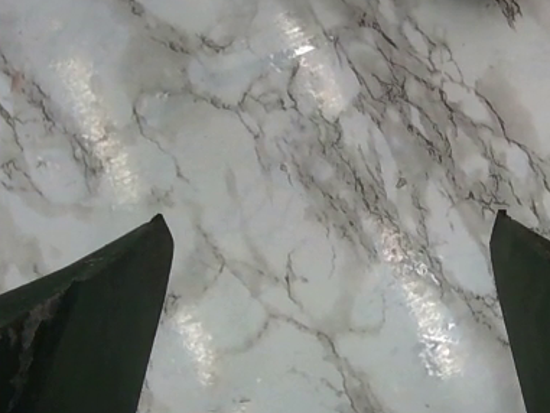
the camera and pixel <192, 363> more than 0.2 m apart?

yes

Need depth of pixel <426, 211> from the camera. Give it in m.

0.33

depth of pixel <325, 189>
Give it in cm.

34

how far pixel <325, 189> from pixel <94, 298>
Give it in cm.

23

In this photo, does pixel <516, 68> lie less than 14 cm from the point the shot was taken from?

no

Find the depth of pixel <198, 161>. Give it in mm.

339

